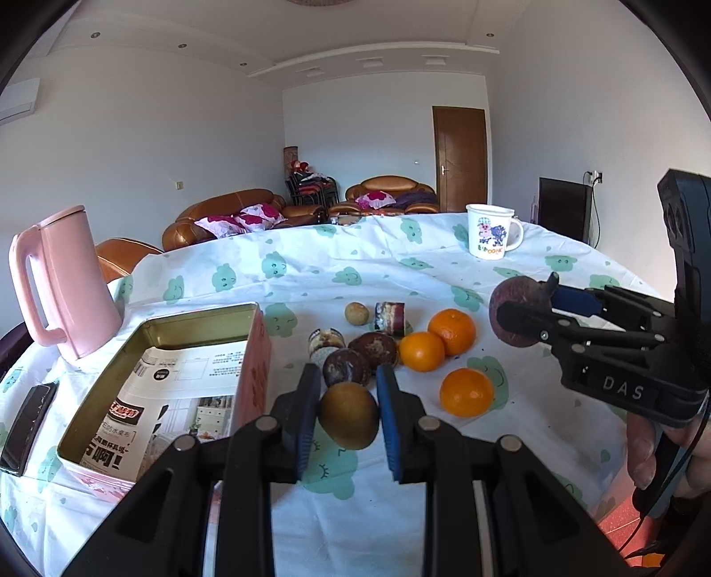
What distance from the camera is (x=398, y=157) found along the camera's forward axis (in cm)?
390.9

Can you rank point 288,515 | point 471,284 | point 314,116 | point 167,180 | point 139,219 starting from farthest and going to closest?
point 314,116 > point 167,180 > point 139,219 > point 471,284 > point 288,515

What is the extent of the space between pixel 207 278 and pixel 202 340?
19.4 cm

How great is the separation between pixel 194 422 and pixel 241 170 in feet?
12.779

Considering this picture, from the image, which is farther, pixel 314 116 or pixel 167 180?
pixel 314 116

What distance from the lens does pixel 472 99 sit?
3.140 m

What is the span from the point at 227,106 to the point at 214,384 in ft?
13.177

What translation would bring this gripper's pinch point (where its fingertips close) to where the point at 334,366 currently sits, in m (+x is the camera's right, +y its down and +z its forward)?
(-0.010, 0.013, 0.070)

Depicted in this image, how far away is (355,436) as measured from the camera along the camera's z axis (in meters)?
0.097

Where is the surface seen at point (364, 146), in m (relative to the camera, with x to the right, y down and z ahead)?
(0.275, -2.609, 3.958)

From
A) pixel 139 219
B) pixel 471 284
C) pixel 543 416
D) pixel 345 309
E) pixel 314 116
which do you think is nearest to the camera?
pixel 543 416

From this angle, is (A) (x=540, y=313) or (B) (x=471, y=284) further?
(B) (x=471, y=284)

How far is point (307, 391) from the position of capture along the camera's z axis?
97 millimetres

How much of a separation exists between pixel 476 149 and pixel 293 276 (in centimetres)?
451.9

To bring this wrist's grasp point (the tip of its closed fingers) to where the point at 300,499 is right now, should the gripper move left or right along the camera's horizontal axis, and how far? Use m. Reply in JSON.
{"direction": "left", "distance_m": 0.028}

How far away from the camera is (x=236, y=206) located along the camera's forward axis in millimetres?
2882

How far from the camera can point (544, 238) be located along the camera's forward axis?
43.6 centimetres

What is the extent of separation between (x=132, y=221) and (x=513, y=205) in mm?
4402

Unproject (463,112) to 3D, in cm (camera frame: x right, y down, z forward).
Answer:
(186.6, -309.2, 330.6)

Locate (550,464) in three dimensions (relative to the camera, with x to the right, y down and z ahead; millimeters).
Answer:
(135, 107, 118)

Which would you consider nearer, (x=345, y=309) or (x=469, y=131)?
(x=345, y=309)

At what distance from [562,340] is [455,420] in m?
0.101

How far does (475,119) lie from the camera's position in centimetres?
330.0

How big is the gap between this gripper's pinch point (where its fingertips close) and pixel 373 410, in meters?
0.032

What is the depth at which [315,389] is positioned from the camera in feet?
0.342

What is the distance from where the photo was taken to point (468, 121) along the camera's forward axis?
3.354 meters

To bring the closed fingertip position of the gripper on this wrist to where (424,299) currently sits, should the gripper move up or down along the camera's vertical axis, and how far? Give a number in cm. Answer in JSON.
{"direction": "up", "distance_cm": 4.0}
